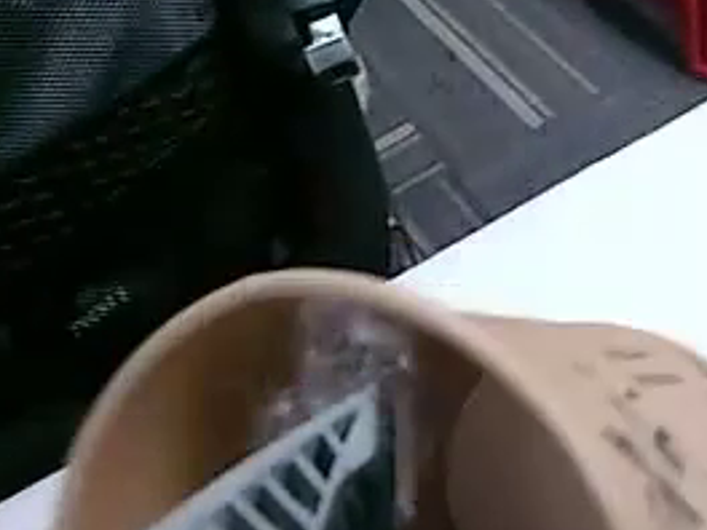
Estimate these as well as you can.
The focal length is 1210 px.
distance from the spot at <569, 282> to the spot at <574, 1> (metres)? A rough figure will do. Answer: Around 1.3m
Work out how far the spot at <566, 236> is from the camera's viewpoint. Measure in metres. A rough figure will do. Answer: Around 0.4m
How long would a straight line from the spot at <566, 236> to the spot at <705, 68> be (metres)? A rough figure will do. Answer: Around 1.1m
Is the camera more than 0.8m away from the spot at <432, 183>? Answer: Yes
